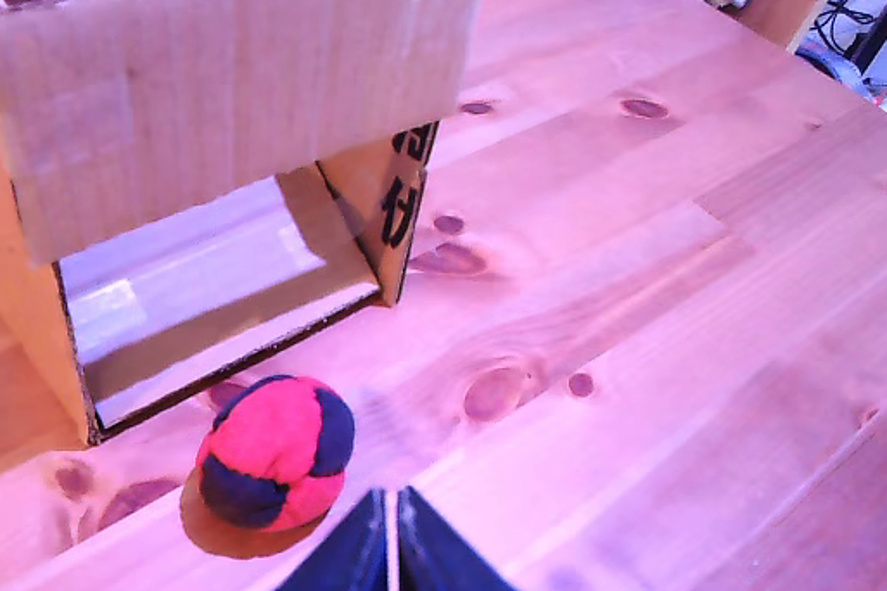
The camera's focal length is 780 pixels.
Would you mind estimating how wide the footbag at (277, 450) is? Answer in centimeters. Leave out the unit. 4.9
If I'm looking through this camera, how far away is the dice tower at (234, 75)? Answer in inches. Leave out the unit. 8.3
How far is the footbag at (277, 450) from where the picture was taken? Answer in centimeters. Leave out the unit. 25.8
